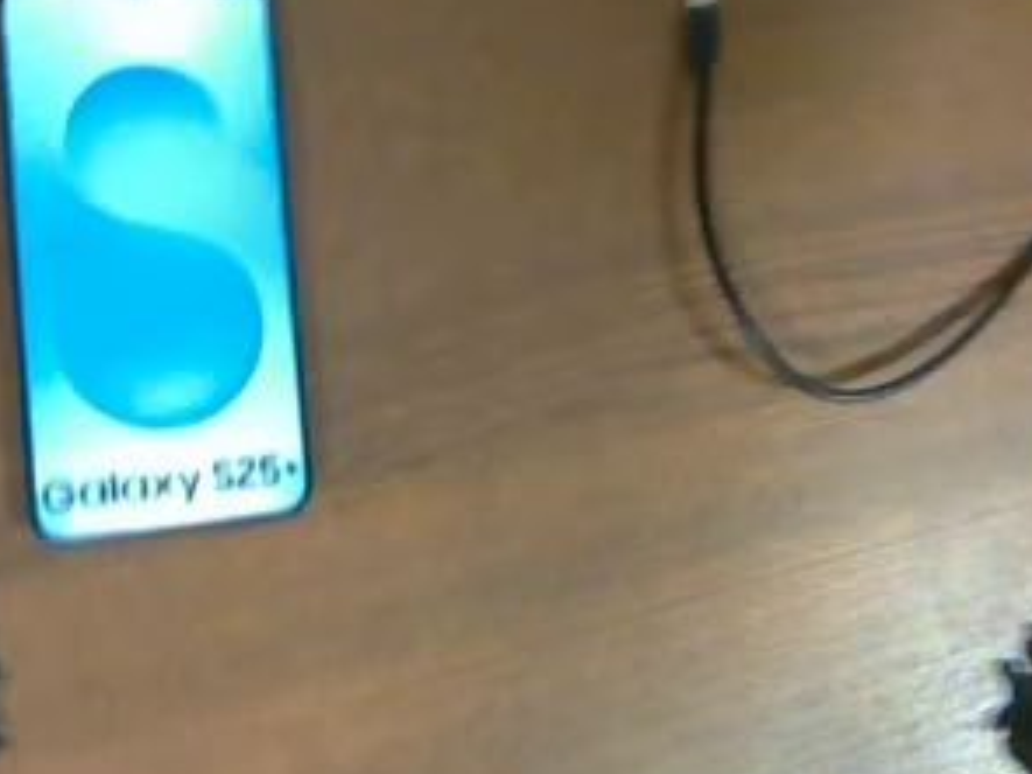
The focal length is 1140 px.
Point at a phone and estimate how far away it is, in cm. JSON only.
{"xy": [166, 446], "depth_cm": 31.8}
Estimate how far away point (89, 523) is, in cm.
31.1
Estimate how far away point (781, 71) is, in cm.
39.1
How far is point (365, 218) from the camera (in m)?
0.35
